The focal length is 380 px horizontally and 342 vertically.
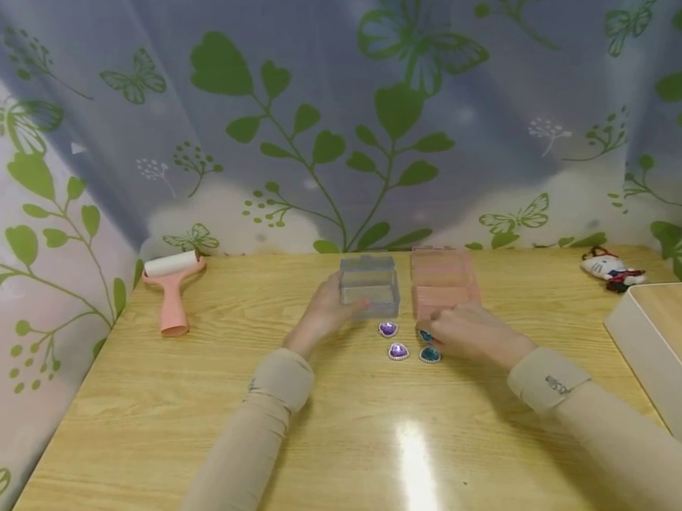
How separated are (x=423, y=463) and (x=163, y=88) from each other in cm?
64.4

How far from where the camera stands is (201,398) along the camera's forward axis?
0.575 meters

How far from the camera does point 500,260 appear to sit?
29.04 inches

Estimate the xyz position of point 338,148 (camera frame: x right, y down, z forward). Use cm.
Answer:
(-0.4, -17.5, 55.7)

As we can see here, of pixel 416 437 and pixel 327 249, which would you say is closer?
pixel 416 437

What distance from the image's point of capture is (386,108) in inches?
19.86

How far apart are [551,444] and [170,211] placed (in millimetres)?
719

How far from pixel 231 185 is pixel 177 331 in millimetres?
299

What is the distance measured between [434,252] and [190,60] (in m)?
0.529

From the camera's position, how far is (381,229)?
714mm

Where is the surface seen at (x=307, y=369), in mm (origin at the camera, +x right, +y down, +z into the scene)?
(-43, 161, 483)

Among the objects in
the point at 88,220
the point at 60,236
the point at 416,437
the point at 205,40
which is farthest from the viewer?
the point at 88,220

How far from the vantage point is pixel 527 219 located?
0.666 metres

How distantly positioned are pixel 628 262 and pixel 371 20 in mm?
620

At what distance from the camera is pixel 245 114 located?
0.523 meters

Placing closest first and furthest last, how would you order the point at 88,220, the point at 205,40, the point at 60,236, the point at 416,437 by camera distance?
1. the point at 205,40
2. the point at 416,437
3. the point at 60,236
4. the point at 88,220

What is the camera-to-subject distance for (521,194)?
0.631 meters

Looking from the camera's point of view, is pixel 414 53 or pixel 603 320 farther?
pixel 603 320

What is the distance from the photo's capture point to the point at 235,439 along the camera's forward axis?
16.25 inches

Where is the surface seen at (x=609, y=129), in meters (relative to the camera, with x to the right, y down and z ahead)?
(0.341, -0.178, 0.494)

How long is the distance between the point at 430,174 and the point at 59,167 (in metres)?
0.585

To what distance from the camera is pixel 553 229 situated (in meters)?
0.693

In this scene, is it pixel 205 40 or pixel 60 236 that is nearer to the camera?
pixel 205 40
